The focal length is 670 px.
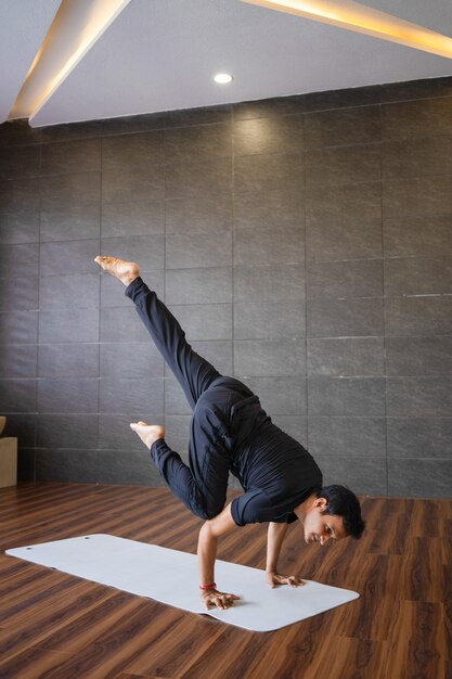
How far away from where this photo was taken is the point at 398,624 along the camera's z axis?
239 cm

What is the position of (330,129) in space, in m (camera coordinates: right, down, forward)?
(0.85, -1.71, 5.46)

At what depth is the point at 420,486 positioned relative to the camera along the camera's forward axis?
5031mm

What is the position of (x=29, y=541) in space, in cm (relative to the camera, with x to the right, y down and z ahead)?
(-107, 110, 365)

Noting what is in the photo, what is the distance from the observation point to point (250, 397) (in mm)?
2904

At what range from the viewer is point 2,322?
6.23m

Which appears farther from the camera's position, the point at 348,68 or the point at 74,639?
the point at 348,68

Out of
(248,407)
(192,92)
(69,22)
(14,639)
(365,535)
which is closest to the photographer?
(14,639)

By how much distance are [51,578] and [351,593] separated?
130cm

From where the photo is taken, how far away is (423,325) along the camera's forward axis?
509cm

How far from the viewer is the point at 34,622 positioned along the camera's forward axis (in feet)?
7.87

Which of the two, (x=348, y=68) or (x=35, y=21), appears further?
(x=348, y=68)

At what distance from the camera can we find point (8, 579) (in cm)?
292

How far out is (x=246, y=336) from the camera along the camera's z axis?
18.1 ft

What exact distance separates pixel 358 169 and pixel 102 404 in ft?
9.62

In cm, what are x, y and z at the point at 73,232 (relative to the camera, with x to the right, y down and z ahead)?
(-139, -97, 608)

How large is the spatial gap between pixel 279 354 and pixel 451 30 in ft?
8.54

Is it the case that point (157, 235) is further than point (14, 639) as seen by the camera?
Yes

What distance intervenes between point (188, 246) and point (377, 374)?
6.33ft

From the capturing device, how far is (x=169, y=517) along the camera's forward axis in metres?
4.38

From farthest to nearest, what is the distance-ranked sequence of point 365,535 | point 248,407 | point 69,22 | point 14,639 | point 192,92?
point 192,92, point 69,22, point 365,535, point 248,407, point 14,639

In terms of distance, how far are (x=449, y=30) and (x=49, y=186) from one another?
363cm

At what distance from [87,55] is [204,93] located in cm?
109
